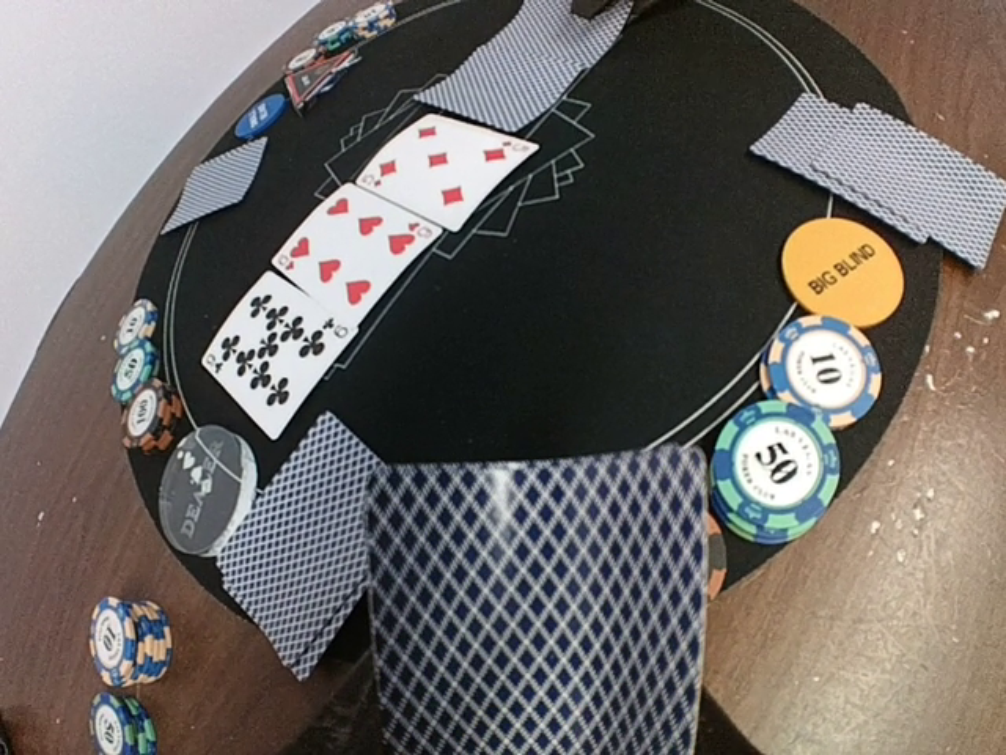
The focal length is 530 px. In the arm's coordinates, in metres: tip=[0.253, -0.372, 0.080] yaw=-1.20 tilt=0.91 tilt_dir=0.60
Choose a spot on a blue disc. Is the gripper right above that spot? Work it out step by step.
Blue disc: pixel (257, 121)
Going straight down, the gripper lands at: (582, 654)
Offset right in the picture ≈ -0.228 m
Offset up in the picture ≈ 0.342 m
Picture right, in the arm's axes = (cos(yaw), sin(yaw)) = (cos(-1.20), sin(-1.20)) = (0.362, -0.932)
Picture up, in the arm's axes = (-sin(yaw), cos(yaw)) = (0.932, 0.362)
Move = offset right × picture right + offset up × picture up = -0.228 × (0.362, -0.932) + 0.342 × (0.932, 0.362) = (0.236, 0.336) m
Goal = tip + move = (0.253, -0.372) + (0.236, 0.336) = (0.489, -0.036) m
Distance to move = √(0.236² + 0.336²) = 0.411 m
Lined up (within 0.02 m)? 0.411 ≥ 0.02, so no
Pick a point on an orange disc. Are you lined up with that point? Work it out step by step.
Orange disc: pixel (843, 274)
Going straight down, the gripper lands at: (582, 654)
Offset right in the picture ≈ 0.105 m
Offset up in the picture ≈ 0.119 m
Picture right, in the arm's axes = (cos(yaw), sin(yaw)) = (cos(-1.20), sin(-1.20)) = (0.362, -0.932)
Picture up, in the arm's axes = (-sin(yaw), cos(yaw)) = (0.932, 0.362)
Move = offset right × picture right + offset up × picture up = 0.105 × (0.362, -0.932) + 0.119 × (0.932, 0.362) = (0.149, -0.055) m
Goal = tip + move = (0.253, -0.372) + (0.149, -0.055) = (0.402, -0.427) m
Distance to move = √(0.149² + (-0.055)²) = 0.159 m
Lined up (within 0.02 m)? 0.159 ≥ 0.02, so no
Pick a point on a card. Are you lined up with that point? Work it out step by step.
Card: pixel (277, 342)
Going straight down, the gripper lands at: (582, 654)
Offset right in the picture ≈ -0.137 m
Offset up in the picture ≈ 0.130 m
Picture right, in the arm's axes = (cos(yaw), sin(yaw)) = (cos(-1.20), sin(-1.20)) = (0.362, -0.932)
Picture up, in the arm's axes = (-sin(yaw), cos(yaw)) = (0.932, 0.362)
Move = offset right × picture right + offset up × picture up = -0.137 × (0.362, -0.932) + 0.130 × (0.932, 0.362) = (0.072, 0.175) m
Goal = tip + move = (0.253, -0.372) + (0.072, 0.175) = (0.325, -0.197) m
Distance to move = √(0.072² + 0.175²) = 0.189 m
Lined up (within 0.02 m)? 0.189 ≥ 0.02, so no
